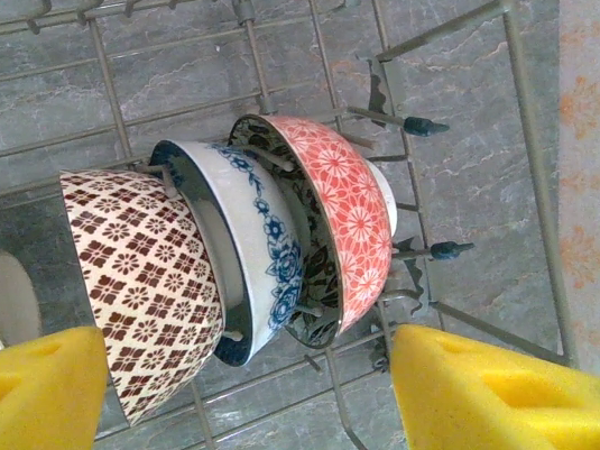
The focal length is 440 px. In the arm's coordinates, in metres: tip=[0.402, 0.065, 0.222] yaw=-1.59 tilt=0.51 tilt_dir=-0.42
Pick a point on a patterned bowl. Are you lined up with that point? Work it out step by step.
Patterned bowl: at (331, 180)
Where the gripper would land: (205, 274)
Gap right in the picture ≈ 0.048 m
Gap up in the picture ≈ 0.037 m
Picture right, in the arm's axes = (cos(yaw), sin(yaw)) = (cos(-1.59), sin(-1.59)) = (-0.019, -1.000)
Picture up, in the arm's axes = (-sin(yaw), cos(yaw)) = (1.000, -0.019)
Move = gap right × picture right + gap up × picture up = 0.048 × (-0.019, -1.000) + 0.037 × (1.000, -0.019) = (0.036, -0.049) m
New position = tip + move = (0.402, 0.065) + (0.036, -0.049) = (0.438, 0.016) m
Distance to move = √(0.036² + (-0.049)²) = 0.061 m
Lined up (within 0.02 m)? 0.061 ≥ 0.02, so no
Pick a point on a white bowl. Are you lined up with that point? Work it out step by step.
White bowl: at (217, 174)
Where the gripper would land: (205, 274)
Gap right in the picture ≈ 0.006 m
Gap up in the picture ≈ 0.039 m
Picture right, in the arm's axes = (cos(yaw), sin(yaw)) = (cos(-1.59), sin(-1.59)) = (-0.019, -1.000)
Picture up, in the arm's axes = (-sin(yaw), cos(yaw)) = (1.000, -0.019)
Move = gap right × picture right + gap up × picture up = 0.006 × (-0.019, -1.000) + 0.039 × (1.000, -0.019) = (0.039, -0.007) m
New position = tip + move = (0.402, 0.065) + (0.039, -0.007) = (0.441, 0.058) m
Distance to move = √(0.039² + (-0.007)²) = 0.040 m
Lined up (within 0.02 m)? 0.040 ≥ 0.02, so no
